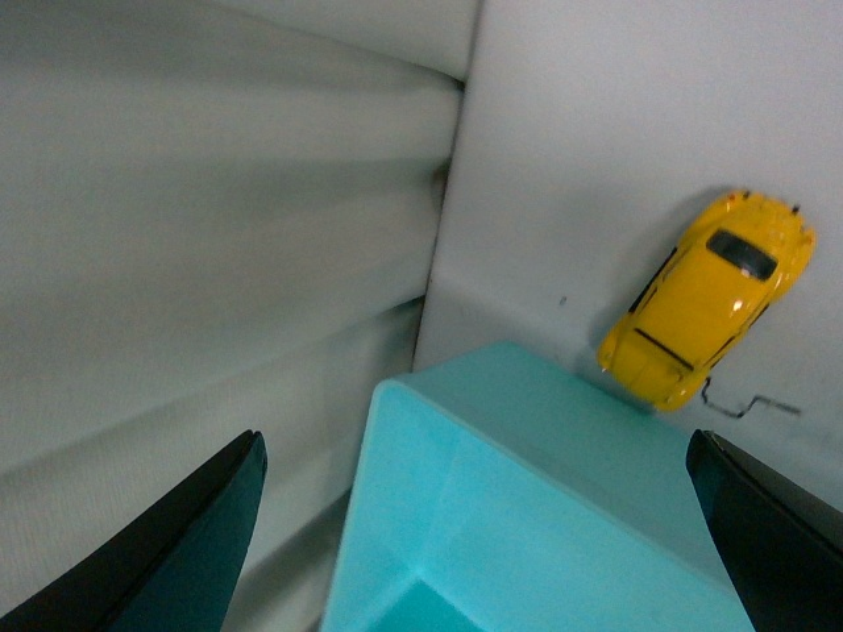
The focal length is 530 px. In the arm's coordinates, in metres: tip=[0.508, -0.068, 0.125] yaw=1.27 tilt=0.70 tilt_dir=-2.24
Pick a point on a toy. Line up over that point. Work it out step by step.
Toy: pixel (744, 250)
Where the gripper would land: (663, 298)
Offset right in the picture ≈ 0.025 m
Offset up in the picture ≈ 0.023 m
Picture right, in the arm's axes = (cos(yaw), sin(yaw)) = (cos(1.27), sin(1.27)) = (0.296, 0.955)
Picture up, in the arm's axes = (-sin(yaw), cos(yaw)) = (-0.955, 0.296)
Move = offset right × picture right + offset up × picture up = 0.025 × (0.296, 0.955) + 0.023 × (-0.955, 0.296) = (-0.015, 0.031) m
Goal = tip + move = (0.508, -0.068) + (-0.015, 0.031) = (0.493, -0.037) m
Distance to move = √((-0.015)² + 0.031²) = 0.034 m
Lined up to begin with (within 0.02 m)? 0.034 ≥ 0.02, so no
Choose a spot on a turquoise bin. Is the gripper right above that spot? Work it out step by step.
Turquoise bin: pixel (514, 545)
Where the gripper would land: (663, 298)
Offset right in the picture ≈ -0.073 m
Offset up in the picture ≈ -0.185 m
Picture right, in the arm's axes = (cos(yaw), sin(yaw)) = (cos(1.27), sin(1.27)) = (0.296, 0.955)
Picture up, in the arm's axes = (-sin(yaw), cos(yaw)) = (-0.955, 0.296)
Move = offset right × picture right + offset up × picture up = -0.073 × (0.296, 0.955) + (-0.185) × (-0.955, 0.296) = (0.155, -0.124) m
Goal = tip + move = (0.508, -0.068) + (0.155, -0.124) = (0.663, -0.192) m
Distance to move = √(0.155² + (-0.124)²) = 0.198 m
Lined up (within 0.02 m)? 0.198 ≥ 0.02, so no
